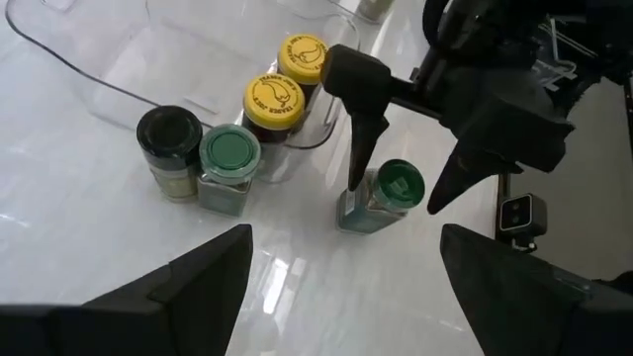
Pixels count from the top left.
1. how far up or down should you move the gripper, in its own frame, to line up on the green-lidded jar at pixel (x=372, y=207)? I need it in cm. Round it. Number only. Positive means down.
6
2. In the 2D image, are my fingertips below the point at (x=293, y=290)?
no
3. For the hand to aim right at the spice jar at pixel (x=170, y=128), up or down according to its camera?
up
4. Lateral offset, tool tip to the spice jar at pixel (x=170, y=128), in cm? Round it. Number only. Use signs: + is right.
-12
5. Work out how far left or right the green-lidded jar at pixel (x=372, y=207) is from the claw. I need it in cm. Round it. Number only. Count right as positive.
4
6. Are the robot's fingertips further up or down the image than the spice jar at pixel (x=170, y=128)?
down
